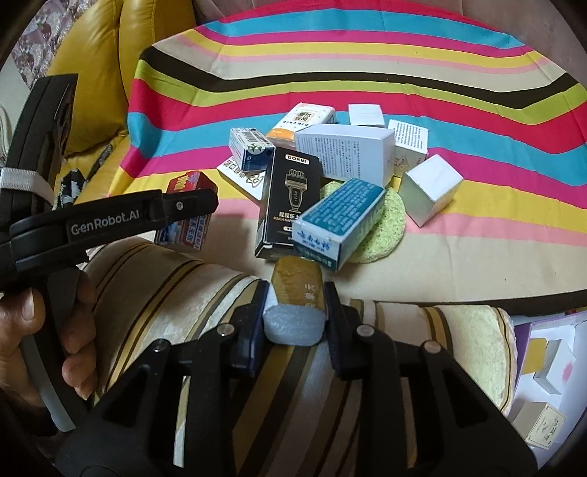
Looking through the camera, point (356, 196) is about 14.2 centimetres away.
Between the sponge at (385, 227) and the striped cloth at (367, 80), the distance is 28.7 centimetres.
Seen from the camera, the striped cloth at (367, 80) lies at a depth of 30.3 centimetres.
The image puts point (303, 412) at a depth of 7.2 centimetres.
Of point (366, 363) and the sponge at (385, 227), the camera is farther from the sponge at (385, 227).
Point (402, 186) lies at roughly 16.7 centimetres from the camera.
